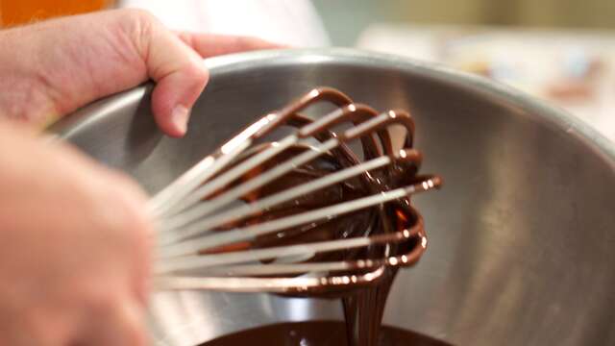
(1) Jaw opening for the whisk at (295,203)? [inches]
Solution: The whisk at (295,203): about 3.4 in.
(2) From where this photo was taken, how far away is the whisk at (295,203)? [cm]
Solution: Around 76.6 cm.
